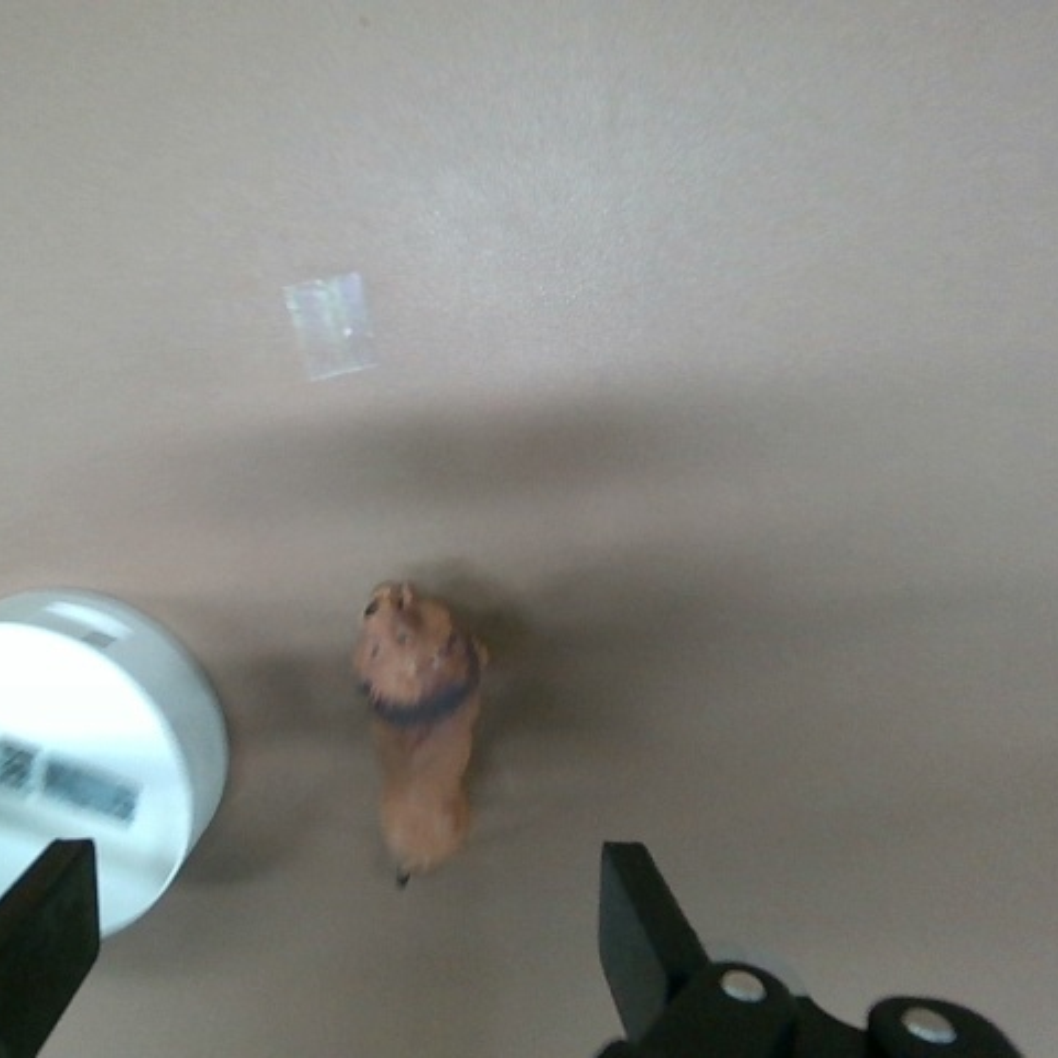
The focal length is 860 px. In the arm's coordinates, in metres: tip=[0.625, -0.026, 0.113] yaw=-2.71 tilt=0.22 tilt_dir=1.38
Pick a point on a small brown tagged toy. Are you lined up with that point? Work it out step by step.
Small brown tagged toy: at (415, 662)
Where the gripper would land: (393, 723)
Error right in the image ≈ 0.006 m
Error up in the image ≈ 0.017 m
Image right, in the arm's axes = (cos(yaw), sin(yaw)) = (cos(-2.71), sin(-2.71)) = (-0.908, -0.418)
Image up, in the arm's axes = (-sin(yaw), cos(yaw)) = (0.418, -0.908)
Move = error right × image right + error up × image up = 0.006 × (-0.908, -0.418) + 0.017 × (0.418, -0.908) = (0.002, -0.018) m
New position = tip + move = (0.625, -0.026) + (0.002, -0.018) = (0.627, -0.044) m
Distance to move = √(0.002² + (-0.018)²) = 0.018 m
Lined up (within 0.02 m)? 0.018 < 0.02, so yes
